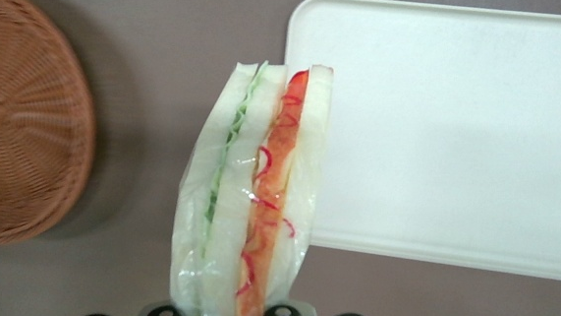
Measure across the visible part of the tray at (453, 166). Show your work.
Actual size: about 27.5 cm
Opposite edges: (426, 260), (448, 6)
Size in the image = sqrt((448 - 426)^2 + (260 - 6)^2) = 255 px
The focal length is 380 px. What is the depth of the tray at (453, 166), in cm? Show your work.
Depth = focal length * actual size / size in the image = 380 * 27.5 / 255 = 41.0 cm
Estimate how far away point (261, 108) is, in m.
0.159
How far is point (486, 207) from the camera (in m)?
0.414
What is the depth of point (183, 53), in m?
0.421
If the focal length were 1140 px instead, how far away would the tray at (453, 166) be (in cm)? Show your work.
Depth = focal length * actual size / size in the image = 1140 * 27.5 / 255 = 122.9 cm
